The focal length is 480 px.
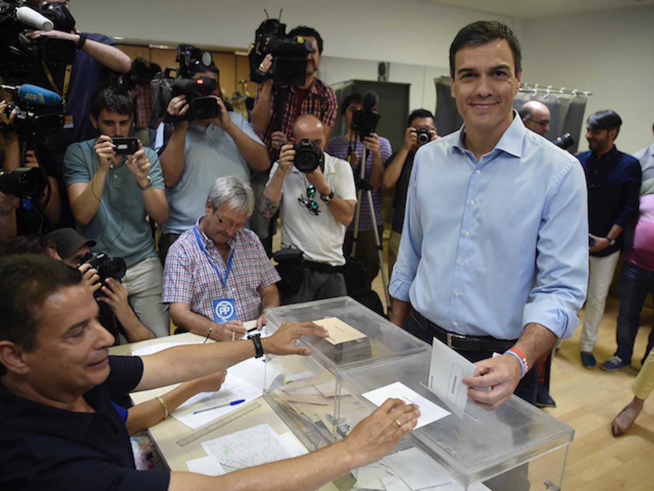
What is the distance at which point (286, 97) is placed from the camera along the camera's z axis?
9.20 ft

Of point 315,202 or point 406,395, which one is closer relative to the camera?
point 406,395

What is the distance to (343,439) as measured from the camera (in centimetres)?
106

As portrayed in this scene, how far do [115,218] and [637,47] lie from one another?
17.9 feet

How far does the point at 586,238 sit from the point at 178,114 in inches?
77.5

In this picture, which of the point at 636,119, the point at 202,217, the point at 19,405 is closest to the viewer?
the point at 19,405

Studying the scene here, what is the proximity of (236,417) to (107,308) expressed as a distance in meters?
0.96

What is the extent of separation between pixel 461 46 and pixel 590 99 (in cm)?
514

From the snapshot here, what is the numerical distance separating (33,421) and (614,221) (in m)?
3.59

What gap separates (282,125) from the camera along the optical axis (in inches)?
117

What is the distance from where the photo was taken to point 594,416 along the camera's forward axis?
2781 mm

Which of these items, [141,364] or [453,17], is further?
[453,17]

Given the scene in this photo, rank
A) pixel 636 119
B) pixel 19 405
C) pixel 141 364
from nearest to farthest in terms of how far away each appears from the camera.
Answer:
pixel 19 405, pixel 141 364, pixel 636 119

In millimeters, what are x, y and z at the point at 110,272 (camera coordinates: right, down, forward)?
(-878, 108, 1957)

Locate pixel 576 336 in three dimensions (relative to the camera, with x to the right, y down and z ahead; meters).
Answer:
(2.02, 0.74, 3.92)

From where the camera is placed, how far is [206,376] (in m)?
1.52

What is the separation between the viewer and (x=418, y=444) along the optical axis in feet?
3.34

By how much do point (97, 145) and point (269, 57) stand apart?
101cm

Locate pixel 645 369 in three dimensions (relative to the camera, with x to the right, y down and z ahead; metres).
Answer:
(1.68, 0.65, 2.55)

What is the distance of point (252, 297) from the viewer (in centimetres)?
234

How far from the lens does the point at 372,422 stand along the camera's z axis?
1.03 metres

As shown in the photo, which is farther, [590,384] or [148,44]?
[148,44]

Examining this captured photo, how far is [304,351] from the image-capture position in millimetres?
1401
